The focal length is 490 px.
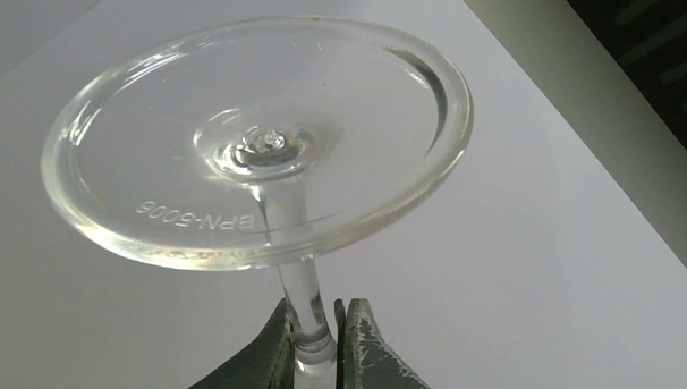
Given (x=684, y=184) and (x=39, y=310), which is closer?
(x=39, y=310)

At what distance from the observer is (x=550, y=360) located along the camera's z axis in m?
0.596

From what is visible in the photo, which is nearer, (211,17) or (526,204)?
(526,204)

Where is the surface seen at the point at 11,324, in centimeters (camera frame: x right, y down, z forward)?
(-43.7, 17.2, 63.7)

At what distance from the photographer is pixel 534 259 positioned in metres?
0.610

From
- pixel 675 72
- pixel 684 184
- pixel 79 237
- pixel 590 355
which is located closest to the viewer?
pixel 590 355

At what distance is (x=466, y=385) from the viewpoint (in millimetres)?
599

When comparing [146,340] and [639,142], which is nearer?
[146,340]

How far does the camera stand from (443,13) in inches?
25.74

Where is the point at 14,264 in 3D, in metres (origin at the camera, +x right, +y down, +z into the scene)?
(-0.437, 0.094, 0.648)

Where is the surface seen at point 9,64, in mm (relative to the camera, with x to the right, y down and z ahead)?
(-453, -176, 679)

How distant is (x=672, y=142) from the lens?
192.7 centimetres

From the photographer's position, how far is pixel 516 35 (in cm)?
201.3

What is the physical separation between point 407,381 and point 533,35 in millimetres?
2179

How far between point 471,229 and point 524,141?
0.133 metres

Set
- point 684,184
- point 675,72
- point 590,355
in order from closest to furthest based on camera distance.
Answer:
point 590,355
point 675,72
point 684,184

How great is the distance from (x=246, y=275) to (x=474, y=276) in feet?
0.963

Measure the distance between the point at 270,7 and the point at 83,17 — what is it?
0.848ft

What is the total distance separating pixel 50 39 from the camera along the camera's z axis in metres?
0.687

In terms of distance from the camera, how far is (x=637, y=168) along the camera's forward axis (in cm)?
192.3

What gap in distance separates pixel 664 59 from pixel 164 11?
5.843ft

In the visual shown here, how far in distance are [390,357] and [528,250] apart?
0.566m

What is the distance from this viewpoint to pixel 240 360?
9.4 cm
